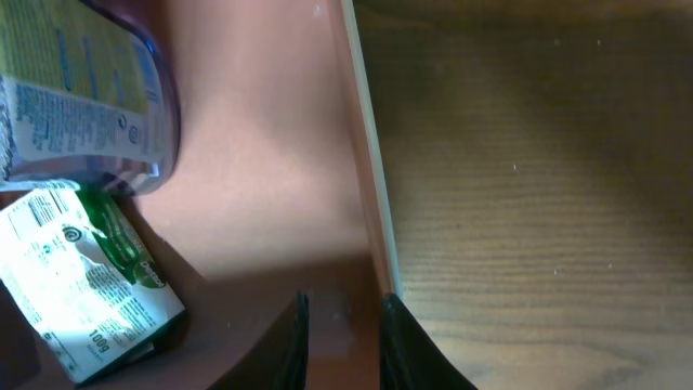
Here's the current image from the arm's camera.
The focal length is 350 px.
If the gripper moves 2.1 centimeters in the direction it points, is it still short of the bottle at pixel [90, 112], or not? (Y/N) Y
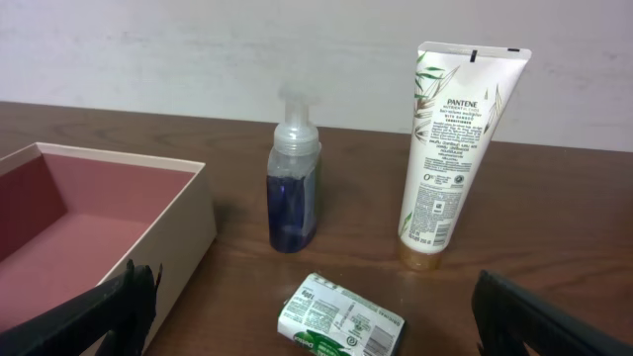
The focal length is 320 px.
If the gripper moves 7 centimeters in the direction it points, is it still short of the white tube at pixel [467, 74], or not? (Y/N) Y
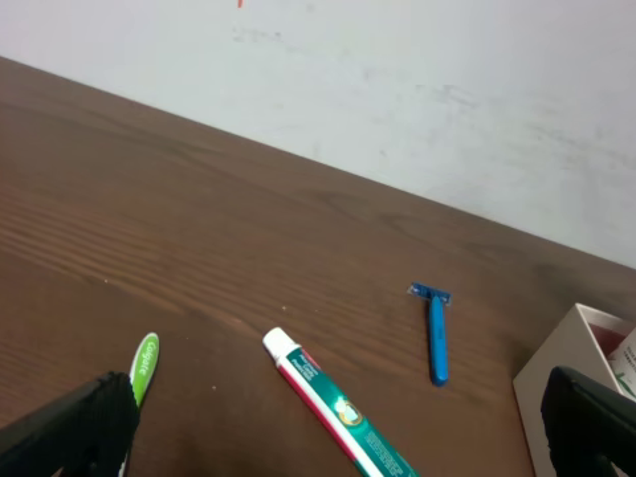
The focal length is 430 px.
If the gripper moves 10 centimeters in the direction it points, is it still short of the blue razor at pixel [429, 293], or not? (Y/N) Y
